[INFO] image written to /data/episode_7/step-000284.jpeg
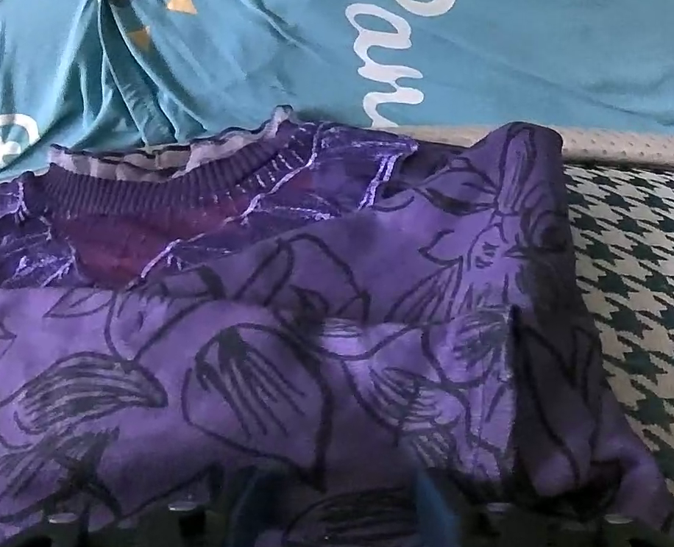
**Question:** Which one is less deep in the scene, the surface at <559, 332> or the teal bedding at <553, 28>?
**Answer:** The surface at <559, 332>

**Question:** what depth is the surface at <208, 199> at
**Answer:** Approximately 27.8 cm

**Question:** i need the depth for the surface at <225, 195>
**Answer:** Approximately 27.9 cm

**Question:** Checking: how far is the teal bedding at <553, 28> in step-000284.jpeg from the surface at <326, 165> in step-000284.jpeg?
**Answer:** Approximately 16.6 cm

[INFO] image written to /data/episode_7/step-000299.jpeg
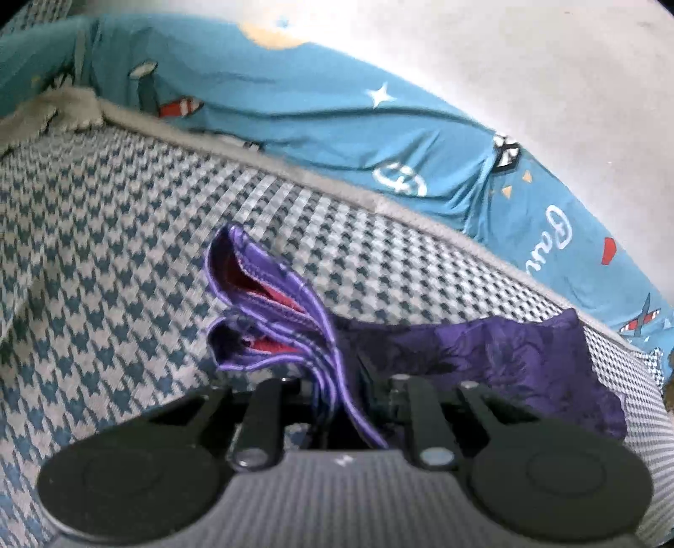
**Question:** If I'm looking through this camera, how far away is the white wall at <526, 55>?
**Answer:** Approximately 33.0 cm

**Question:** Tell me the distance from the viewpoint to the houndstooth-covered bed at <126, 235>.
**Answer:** Approximately 19.2 cm

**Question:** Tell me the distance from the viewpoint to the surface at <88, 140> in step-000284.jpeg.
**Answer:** Approximately 33.4 cm

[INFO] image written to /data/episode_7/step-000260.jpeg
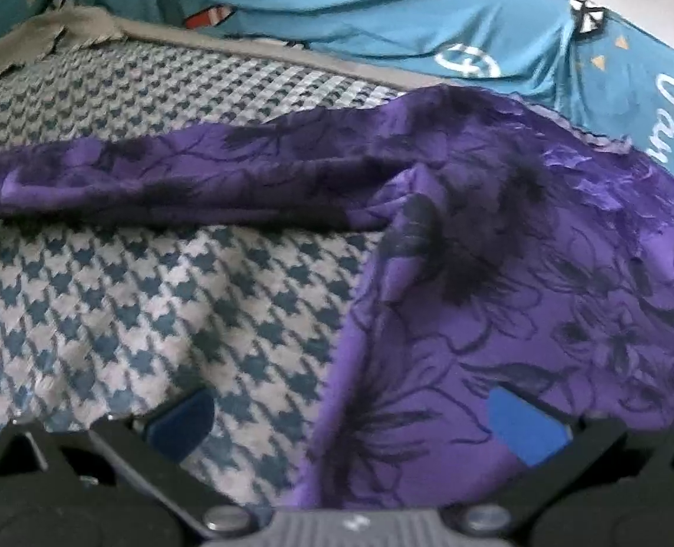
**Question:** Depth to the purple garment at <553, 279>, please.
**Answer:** Approximately 27.0 cm

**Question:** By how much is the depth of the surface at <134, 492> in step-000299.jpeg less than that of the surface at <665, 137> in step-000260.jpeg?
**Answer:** 40.5 cm

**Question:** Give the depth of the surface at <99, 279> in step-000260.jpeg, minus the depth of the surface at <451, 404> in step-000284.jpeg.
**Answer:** 5.2 cm

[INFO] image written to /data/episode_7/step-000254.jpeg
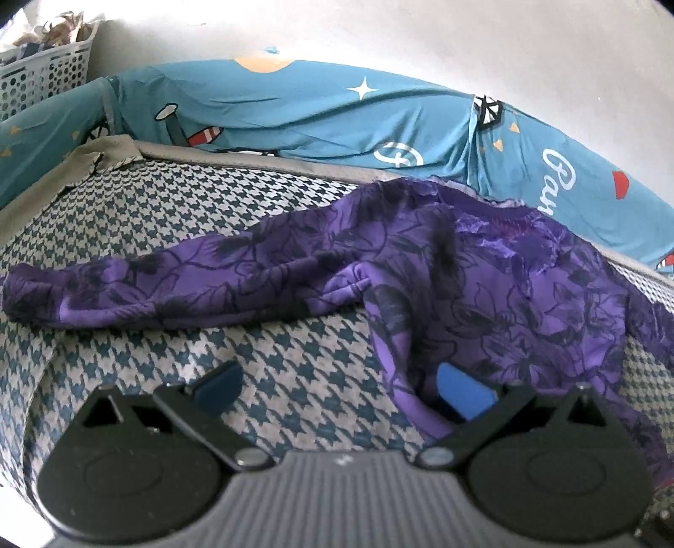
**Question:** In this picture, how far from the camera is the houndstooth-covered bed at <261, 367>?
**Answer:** Approximately 22.3 cm

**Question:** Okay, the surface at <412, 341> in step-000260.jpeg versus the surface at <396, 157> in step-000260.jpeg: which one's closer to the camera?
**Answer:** The surface at <412, 341> in step-000260.jpeg

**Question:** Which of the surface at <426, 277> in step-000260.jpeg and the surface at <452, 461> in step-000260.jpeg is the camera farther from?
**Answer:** The surface at <426, 277> in step-000260.jpeg

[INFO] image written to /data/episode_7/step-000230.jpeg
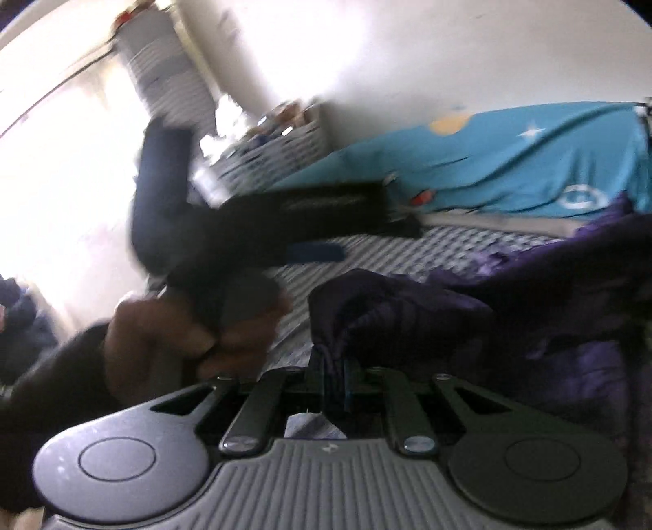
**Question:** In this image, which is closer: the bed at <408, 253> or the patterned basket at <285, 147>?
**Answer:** The bed

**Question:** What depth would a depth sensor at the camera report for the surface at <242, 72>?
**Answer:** Approximately 92.2 cm

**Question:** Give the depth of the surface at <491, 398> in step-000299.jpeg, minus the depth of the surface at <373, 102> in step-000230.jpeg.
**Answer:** -53.0 cm

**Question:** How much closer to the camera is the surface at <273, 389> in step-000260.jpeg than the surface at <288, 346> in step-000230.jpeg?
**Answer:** 21.9 cm

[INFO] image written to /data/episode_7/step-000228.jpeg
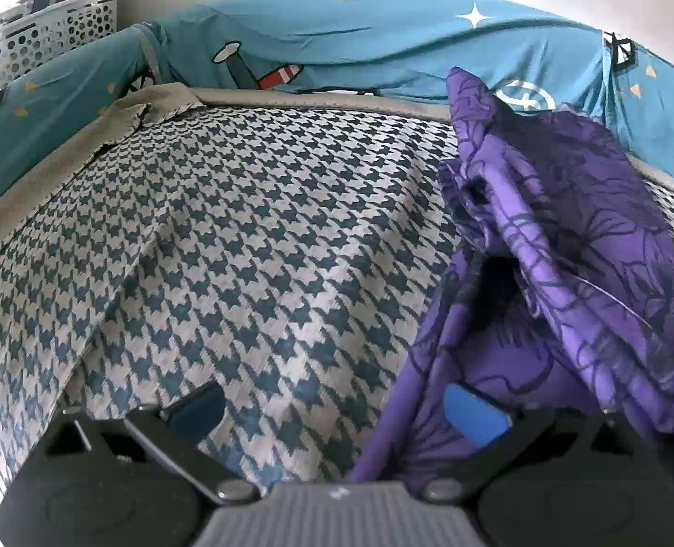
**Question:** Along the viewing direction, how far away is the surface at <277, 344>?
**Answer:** Approximately 18.3 cm

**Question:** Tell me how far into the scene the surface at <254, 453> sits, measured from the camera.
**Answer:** Approximately 13.9 cm

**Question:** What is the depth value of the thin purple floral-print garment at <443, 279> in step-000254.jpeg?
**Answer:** Approximately 31.2 cm

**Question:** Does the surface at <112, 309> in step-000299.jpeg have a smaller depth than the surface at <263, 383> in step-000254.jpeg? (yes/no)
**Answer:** Yes

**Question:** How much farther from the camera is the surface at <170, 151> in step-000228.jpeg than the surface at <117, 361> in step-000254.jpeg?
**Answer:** 13.2 cm

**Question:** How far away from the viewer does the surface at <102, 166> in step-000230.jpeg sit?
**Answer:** Approximately 161.6 cm

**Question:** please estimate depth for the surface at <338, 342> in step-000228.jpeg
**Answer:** Approximately 17.4 cm

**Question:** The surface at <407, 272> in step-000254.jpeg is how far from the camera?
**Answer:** Approximately 28.8 cm

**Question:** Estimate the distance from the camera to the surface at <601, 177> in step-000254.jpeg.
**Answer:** Approximately 42.4 cm

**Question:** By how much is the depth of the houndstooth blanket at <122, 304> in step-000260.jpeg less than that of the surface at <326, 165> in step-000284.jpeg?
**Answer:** 7.2 cm

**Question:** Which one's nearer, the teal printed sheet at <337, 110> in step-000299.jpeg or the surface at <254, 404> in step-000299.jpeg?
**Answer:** The surface at <254, 404> in step-000299.jpeg

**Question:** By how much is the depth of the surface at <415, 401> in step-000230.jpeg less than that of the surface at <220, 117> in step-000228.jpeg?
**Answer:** 30.8 cm

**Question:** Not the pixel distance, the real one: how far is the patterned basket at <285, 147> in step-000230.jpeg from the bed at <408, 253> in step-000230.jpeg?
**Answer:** Approximately 48.6 cm

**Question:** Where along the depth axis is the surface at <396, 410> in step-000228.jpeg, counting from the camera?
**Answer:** Approximately 15.0 cm

